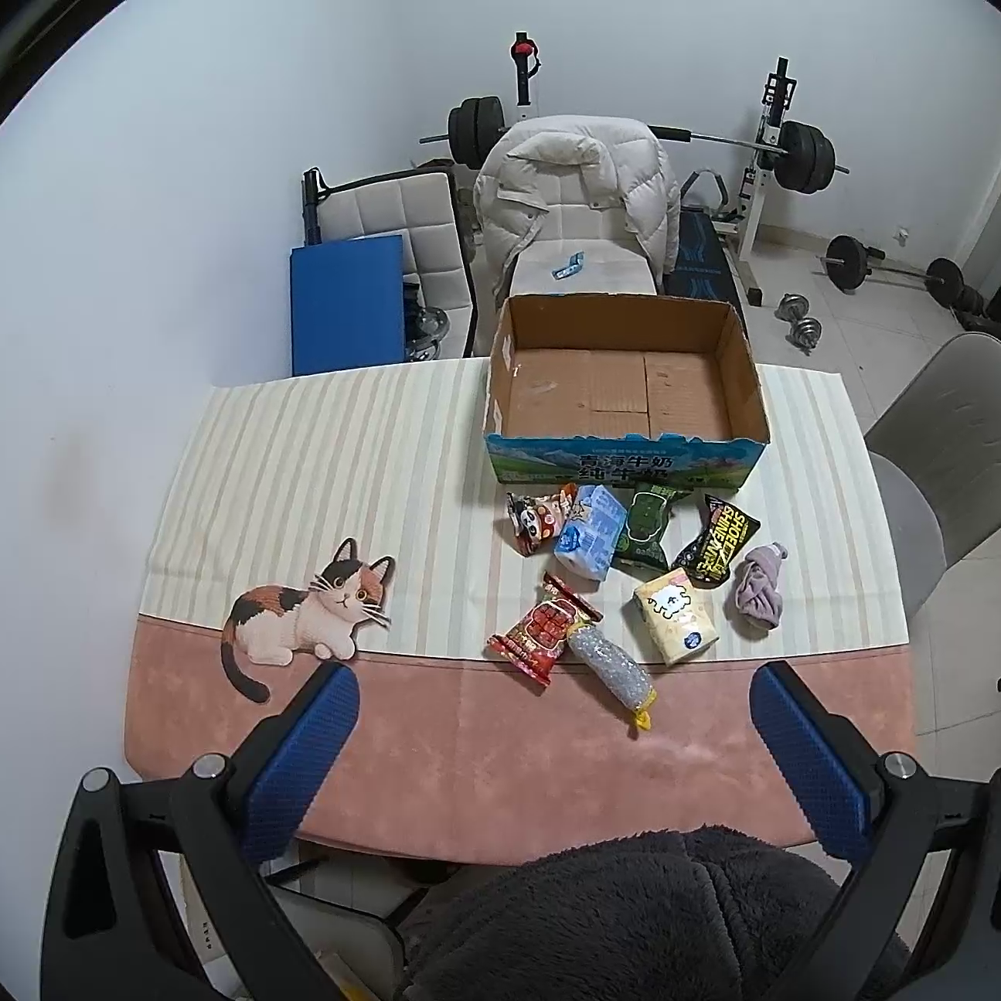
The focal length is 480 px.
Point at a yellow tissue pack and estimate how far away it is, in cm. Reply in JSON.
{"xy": [675, 616], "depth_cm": 49.0}
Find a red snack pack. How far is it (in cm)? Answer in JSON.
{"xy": [542, 631], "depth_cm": 50.0}
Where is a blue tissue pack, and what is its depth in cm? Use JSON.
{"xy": [590, 532], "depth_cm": 52.3}
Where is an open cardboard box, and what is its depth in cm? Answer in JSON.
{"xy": [747, 386], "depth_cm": 56.6}
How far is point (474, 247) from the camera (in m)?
1.778
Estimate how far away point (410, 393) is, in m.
0.689
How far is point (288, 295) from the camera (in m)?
0.919
